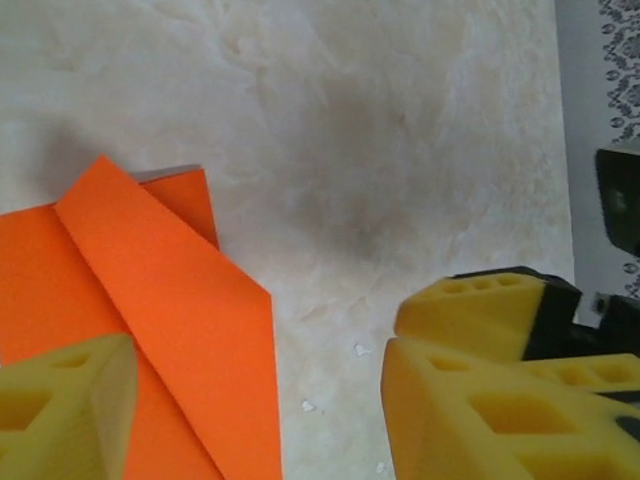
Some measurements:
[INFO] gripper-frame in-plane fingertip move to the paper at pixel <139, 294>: left: 4.3 centimetres, down: 5.0 centimetres
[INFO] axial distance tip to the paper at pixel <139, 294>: 7.9 centimetres
